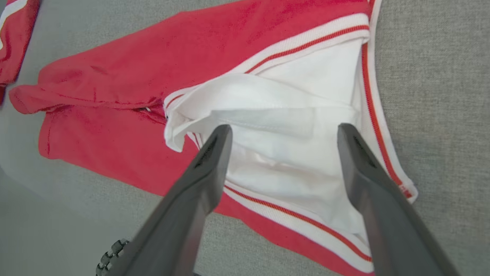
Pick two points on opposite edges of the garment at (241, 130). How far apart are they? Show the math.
Actual span: about 19.8 cm
Edges: (191, 11), (292, 249)
Span in the image = sqrt((292 - 191)^2 + (249 - 11)^2) = 259 px
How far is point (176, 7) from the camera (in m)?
0.246
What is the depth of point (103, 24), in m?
0.304
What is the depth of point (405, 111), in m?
0.152
